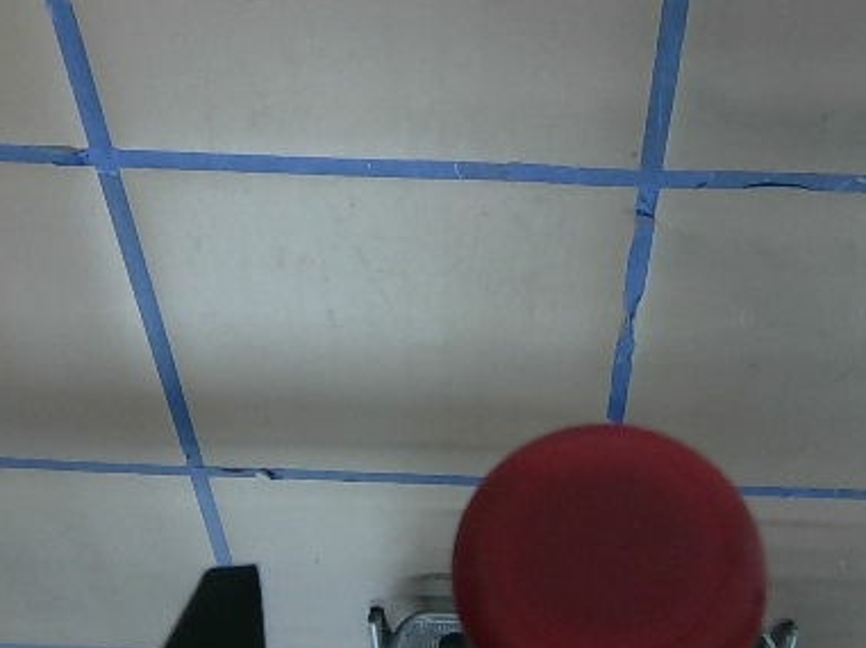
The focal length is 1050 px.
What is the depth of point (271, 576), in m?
0.697
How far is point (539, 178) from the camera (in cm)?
46.2
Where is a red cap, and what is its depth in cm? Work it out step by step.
Pixel: (608, 553)
Endpoints: (453, 576), (764, 576)
Size in the image = 764 - 453 = 311 px
Real size ≈ 3.9 cm
Depth = focal length * real size / size in the image = 1050 * 3.9 / 311 = 13.2 cm
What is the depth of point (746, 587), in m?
0.128
